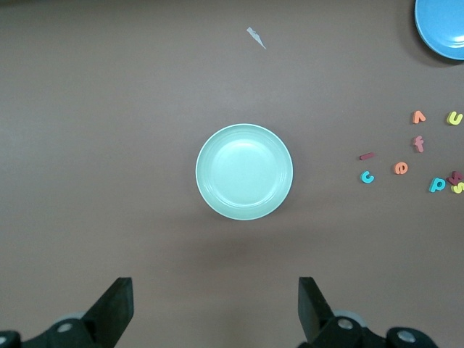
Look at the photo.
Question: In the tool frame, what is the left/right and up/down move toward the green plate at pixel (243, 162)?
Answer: 30 millimetres right; 55 millimetres up

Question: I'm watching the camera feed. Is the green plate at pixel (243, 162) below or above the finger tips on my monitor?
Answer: Above

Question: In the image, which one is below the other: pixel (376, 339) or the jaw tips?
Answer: Pixel (376, 339)

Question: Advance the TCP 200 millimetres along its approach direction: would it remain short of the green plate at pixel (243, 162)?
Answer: Yep

